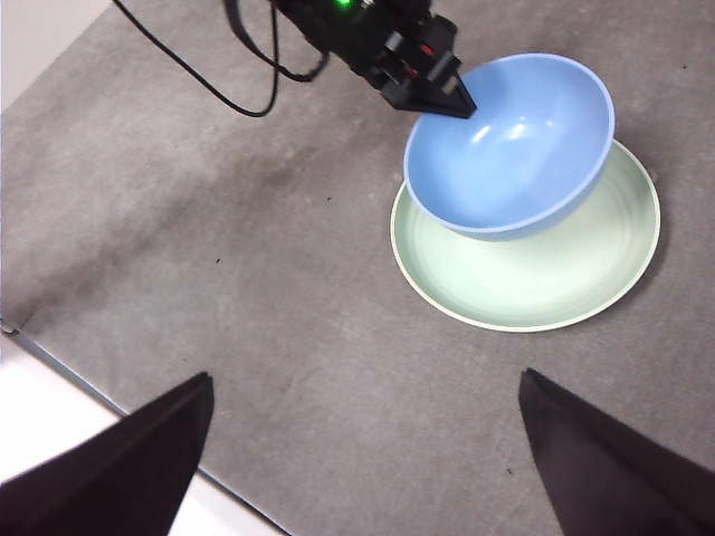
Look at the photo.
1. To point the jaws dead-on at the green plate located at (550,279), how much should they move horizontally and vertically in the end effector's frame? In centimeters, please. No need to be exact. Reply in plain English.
The in-plane displacement from the gripper axis to the green plate located at (550,279) amounts to 14 cm to the right and 8 cm down.
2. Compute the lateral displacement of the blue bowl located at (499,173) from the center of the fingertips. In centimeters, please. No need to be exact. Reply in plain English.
The left-right offset of the blue bowl located at (499,173) with respect to the end effector is 11 cm to the right.
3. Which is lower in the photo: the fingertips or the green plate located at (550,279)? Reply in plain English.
The fingertips are lower in the photo.
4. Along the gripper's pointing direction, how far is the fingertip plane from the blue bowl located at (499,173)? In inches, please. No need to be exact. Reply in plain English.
Depth-wise, along the approach, the blue bowl located at (499,173) lies in front of the fingers by 12 in.
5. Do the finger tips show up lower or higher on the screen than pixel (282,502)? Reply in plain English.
The finger tips are higher in the 2D image.
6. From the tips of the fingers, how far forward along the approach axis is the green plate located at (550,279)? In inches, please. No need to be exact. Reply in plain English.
In the pointing direction, the distance still to close between the jaws and the green plate located at (550,279) is 10 in.
